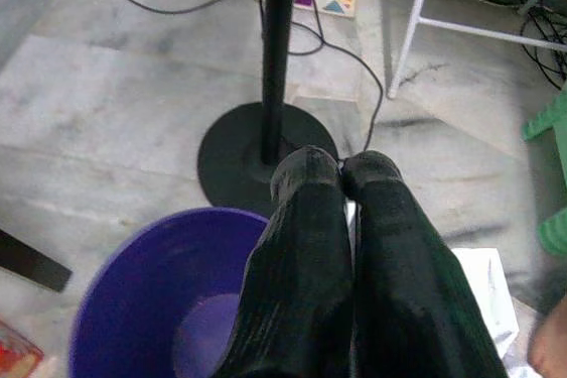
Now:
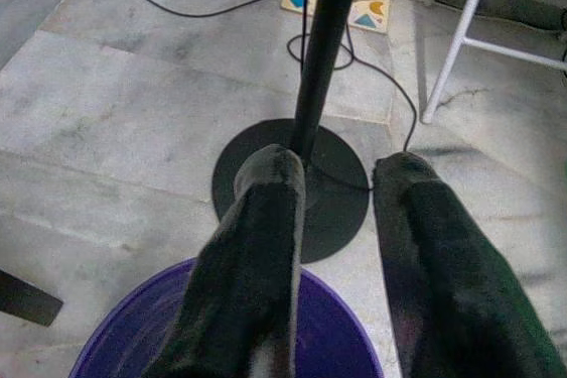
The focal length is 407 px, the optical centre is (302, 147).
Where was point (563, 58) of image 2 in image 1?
[521, 31]
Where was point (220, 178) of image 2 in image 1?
[203, 158]
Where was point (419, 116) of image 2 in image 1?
[385, 92]
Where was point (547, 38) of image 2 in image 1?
[506, 13]
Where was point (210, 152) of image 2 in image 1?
[195, 135]
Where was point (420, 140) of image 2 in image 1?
[386, 114]
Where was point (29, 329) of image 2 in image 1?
[45, 295]
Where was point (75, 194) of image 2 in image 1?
[75, 179]
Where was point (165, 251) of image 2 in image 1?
hidden
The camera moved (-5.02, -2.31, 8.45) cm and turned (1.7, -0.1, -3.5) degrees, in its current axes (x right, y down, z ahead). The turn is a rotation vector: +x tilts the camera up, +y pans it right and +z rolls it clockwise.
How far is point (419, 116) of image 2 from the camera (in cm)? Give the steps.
In image 1: (385, 92)
Lens distortion: small
With the camera's turn undone = (385, 92) rotated by (-1.7, 0.1, 3.5) degrees = (388, 109)
Shift in x = 388 - 419 = -31 px
Pixels from centre = 388 - 302 = 86 px
Depth = (focal length * move right - pixels from centre * move ahead) / shift = (407 * (-5.02) - 86 * 8.45) / (-31) = (-2043.14 - 726.7) / (-31) = -2769.84 / (-31) = 89.3 cm
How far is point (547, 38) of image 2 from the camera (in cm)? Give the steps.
In image 1: (506, 13)
Lens distortion: small
With the camera's turn undone = (506, 13) rotated by (-1.7, 0.1, 3.5) degrees = (512, 39)
Shift in x = 512 - 547 = -35 px
Pixels from centre = 512 - 302 = 210 px
Depth = (focal length * move right - pixels from centre * move ahead) / shift = (407 * (-5.02) - 210 * 8.45) / (-35) = (-2043.14 - 1774.5) / (-35) = -3817.64 / (-35) = 109.1 cm
